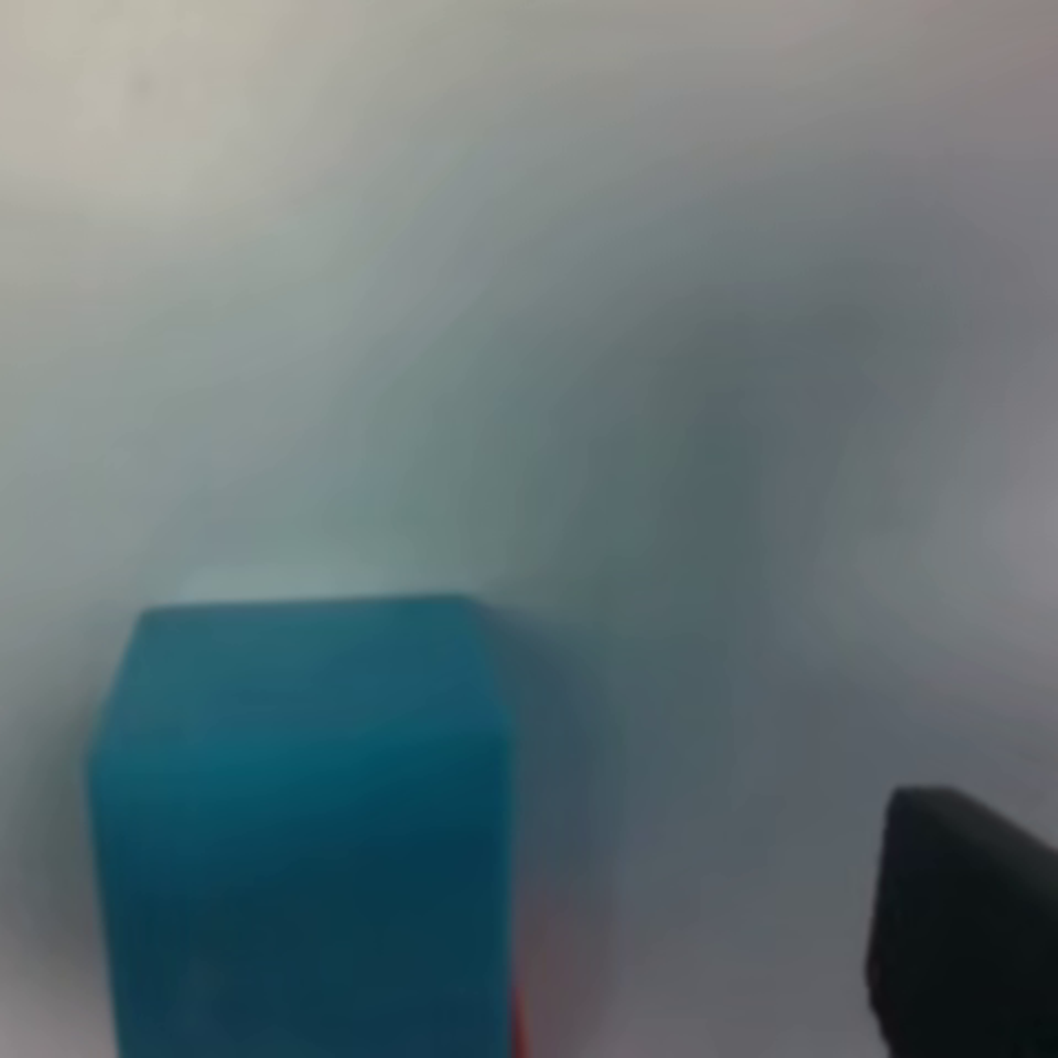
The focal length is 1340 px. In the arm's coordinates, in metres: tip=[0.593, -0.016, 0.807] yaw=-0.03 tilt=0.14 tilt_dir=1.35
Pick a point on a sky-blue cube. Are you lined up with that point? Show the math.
Sky-blue cube: at (298, 838)
Where the gripper would land: (384, 863)
Gap right in the image ≈ -0.008 m
Gap up in the image ≈ 0.003 m
Image right, in the arm's axes = (cos(yaw), sin(yaw)) = (cos(-0.03), sin(-0.03)) = (1.000, -0.030)
Image up, in the arm's axes = (-sin(yaw), cos(yaw)) = (0.030, 1.000)
Move = gap right * image right + gap up * image up = -0.008 * (1.000, -0.030) + 0.003 * (0.030, 1.000) = (-0.008, 0.003) m
New position = tip + move = (0.593, -0.016) + (-0.008, 0.003) = (0.585, -0.013) m
Distance to move = sqrt((-0.008)^2 + 0.003^2) = 0.009 m
Lined up (within 0.02 m)? 0.009 < 0.02, so yes
